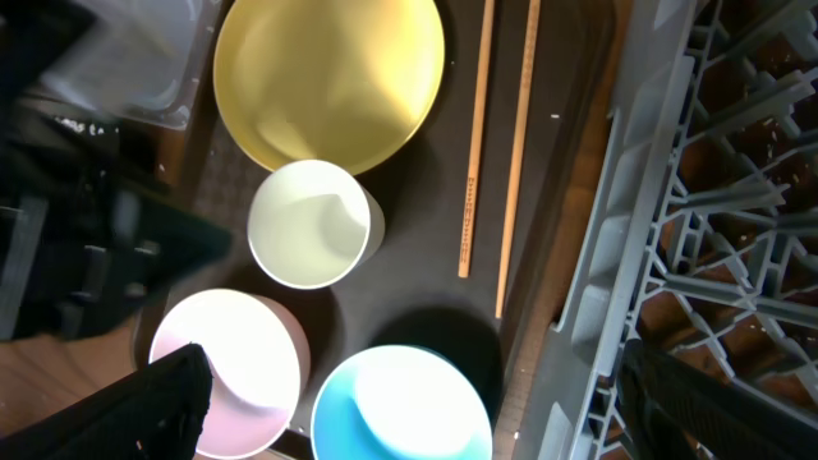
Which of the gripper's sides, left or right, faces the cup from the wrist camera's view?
left
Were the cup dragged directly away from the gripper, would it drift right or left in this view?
left
